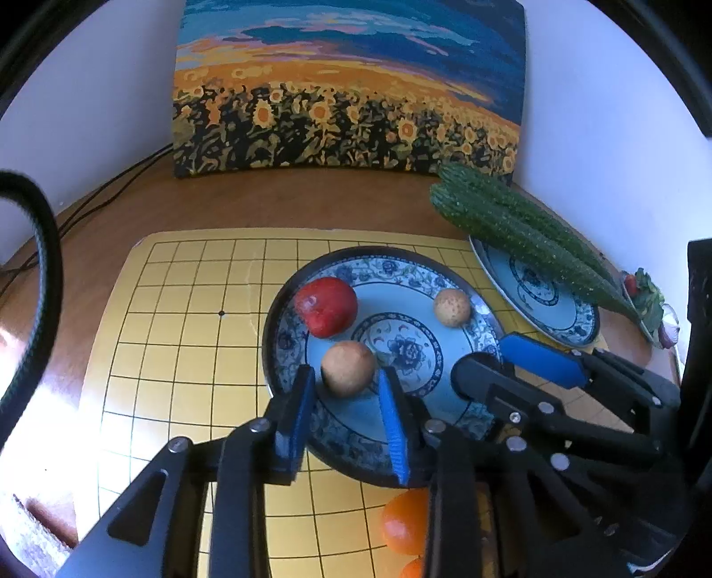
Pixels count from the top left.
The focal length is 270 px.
A horizontal scan of the image sees the tan round fruit at (452, 308) before the red fruit at (327, 306). At which edge, left or right, does the scan finish?
Left.
Would moving the tan round fruit at (452, 308) rightward in the camera view bring it horizontally closer to the red fruit at (327, 306)?
No.
If you crop this photo from the bottom edge upward, is the brown fruit at (348, 368) the last of the two to be cut away, compared with the orange at (405, 520)?
Yes.
If the two objects were slid sideways until they lined up along the camera's line of sight, which would block the other from view, the orange at (405, 520) or the red fruit at (327, 306)?
The orange.
